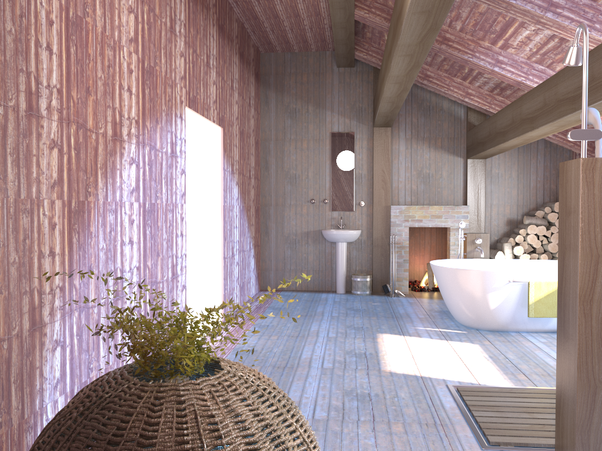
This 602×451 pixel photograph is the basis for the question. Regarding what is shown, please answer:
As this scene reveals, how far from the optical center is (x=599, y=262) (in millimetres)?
2362

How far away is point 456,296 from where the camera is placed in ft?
17.5

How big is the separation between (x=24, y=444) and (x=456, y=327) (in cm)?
424

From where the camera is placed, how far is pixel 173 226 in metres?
4.26

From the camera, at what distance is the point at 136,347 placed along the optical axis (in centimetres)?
145

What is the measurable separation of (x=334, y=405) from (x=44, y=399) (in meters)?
1.68

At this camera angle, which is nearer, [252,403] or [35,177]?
[252,403]

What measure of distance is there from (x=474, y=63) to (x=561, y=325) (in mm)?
3744

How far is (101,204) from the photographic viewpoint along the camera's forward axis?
3064 millimetres

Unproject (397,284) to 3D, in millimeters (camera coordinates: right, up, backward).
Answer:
(1412, -868, -7659)

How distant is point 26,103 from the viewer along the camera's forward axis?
7.76ft

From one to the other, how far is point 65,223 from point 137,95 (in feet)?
4.08

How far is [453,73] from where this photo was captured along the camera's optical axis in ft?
22.5

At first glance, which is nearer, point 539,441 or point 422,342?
point 539,441

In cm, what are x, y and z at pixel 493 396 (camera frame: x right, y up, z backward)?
(127, -113, -345)

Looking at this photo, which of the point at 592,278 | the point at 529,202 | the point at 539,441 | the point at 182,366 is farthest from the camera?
the point at 529,202

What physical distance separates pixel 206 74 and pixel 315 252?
3.59 metres

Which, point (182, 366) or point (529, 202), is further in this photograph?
point (529, 202)

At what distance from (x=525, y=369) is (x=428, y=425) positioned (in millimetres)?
1454

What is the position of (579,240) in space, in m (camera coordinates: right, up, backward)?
(1.27, -0.07, -2.37)

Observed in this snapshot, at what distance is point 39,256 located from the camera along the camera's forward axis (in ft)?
8.09

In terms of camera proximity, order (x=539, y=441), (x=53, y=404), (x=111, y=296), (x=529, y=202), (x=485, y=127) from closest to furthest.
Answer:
(x=53, y=404) → (x=539, y=441) → (x=111, y=296) → (x=485, y=127) → (x=529, y=202)

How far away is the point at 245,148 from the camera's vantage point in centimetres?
694
